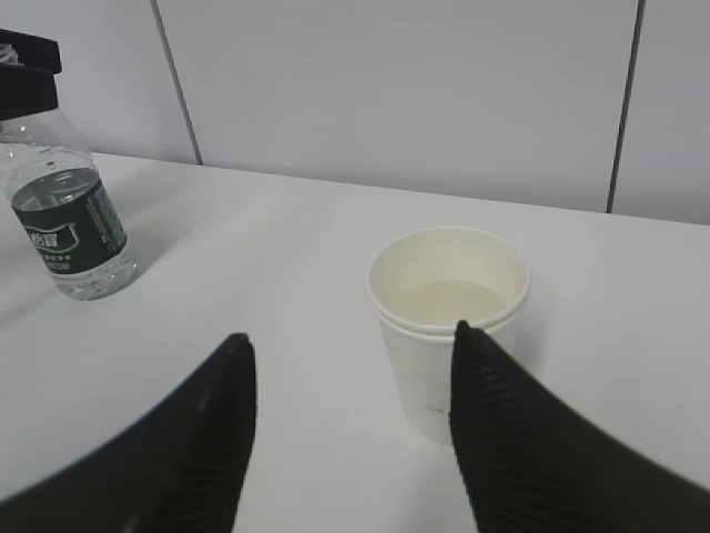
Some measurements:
Quick check: how far is pixel (651, 200) from pixel (141, 491), in millimeters? Tell me briefly.

Estimated: 422 mm.

Quick check: how far is pixel (421, 33) from pixel (445, 356), in millimeters? Tell me briefly.

Estimated: 279 mm.

Quick check: how far is pixel (342, 458) from pixel (326, 374), in millimeters? Tell me briefly.

Estimated: 56 mm.

distance camera pixel (326, 374)
Measure in millimeters. Tell me briefly.

Looks like 313 mm.

Tell me how much more distant pixel (651, 200) is than pixel (141, 491). Measure in millimeters. Tell me briefly.

339 mm farther.

Find the distance between pixel (448, 141) and the camera. Measure in millimeters. Tell me briefly.

Roughly 449 mm.

Tell me the distance from the viewpoint to pixel (445, 356). Measure in millimeters. Tell me briefly.

220 mm.

